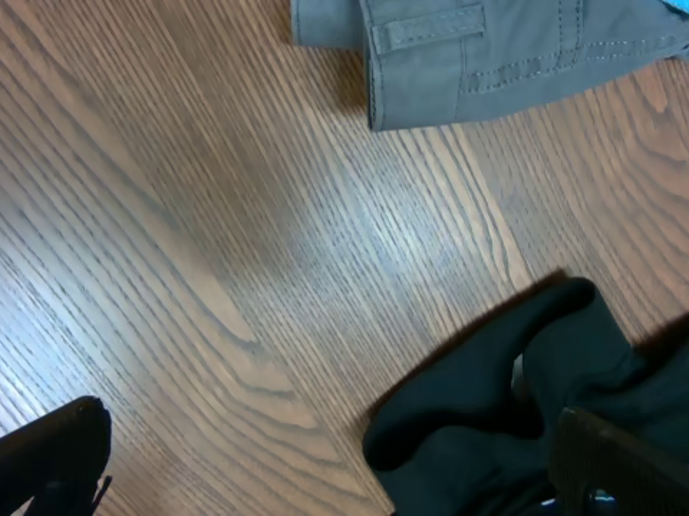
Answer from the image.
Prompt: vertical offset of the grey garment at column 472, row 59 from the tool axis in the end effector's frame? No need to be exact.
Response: up 6 centimeters

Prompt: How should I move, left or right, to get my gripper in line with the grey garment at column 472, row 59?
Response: right

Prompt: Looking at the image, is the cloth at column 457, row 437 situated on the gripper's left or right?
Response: right

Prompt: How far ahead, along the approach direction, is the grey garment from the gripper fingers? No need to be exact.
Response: approximately 14 centimeters

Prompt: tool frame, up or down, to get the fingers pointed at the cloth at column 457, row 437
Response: down

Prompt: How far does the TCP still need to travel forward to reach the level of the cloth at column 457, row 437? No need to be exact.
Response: approximately 13 centimeters

